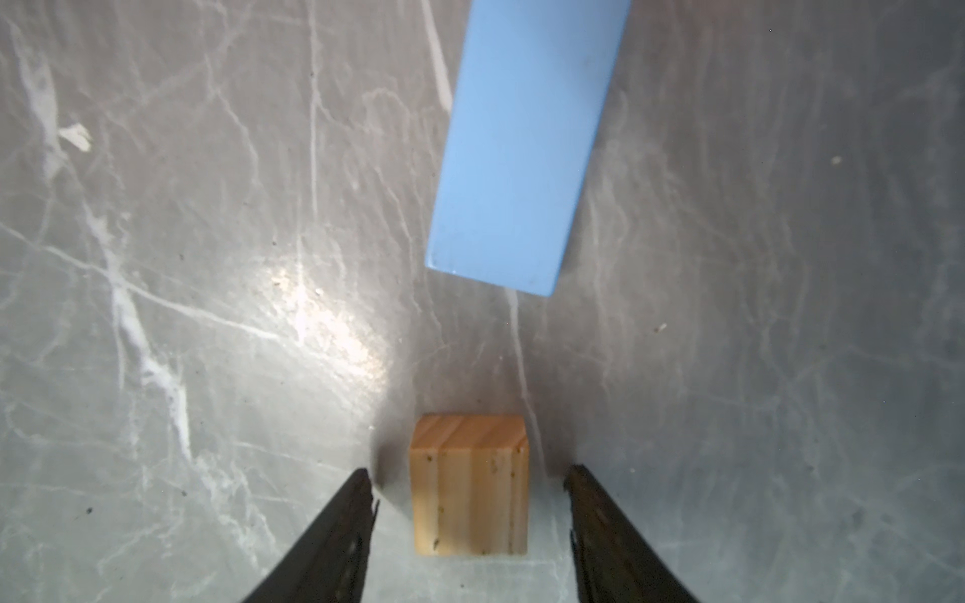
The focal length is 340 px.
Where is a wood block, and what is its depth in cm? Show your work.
Position in the image: (467, 450)
Opposite edges: (411, 485), (527, 485)
Apparent size = 527 - 411 = 116 px
True size: about 2.9 cm
Distance = focal length * true size / apparent size = 340 * 2.9 / 116 = 8.5 cm
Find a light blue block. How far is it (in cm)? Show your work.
Position in the image: (541, 48)
Opposite edges: (452, 115), (591, 149)
Apparent size = sqrt((591 - 452)^2 + (149 - 115)^2) = 143 px
True size: about 2.8 cm
Distance = focal length * true size / apparent size = 340 * 2.8 / 143 = 6.7 cm
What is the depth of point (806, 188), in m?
0.081
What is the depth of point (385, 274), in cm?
8.8
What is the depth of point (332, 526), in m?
0.073
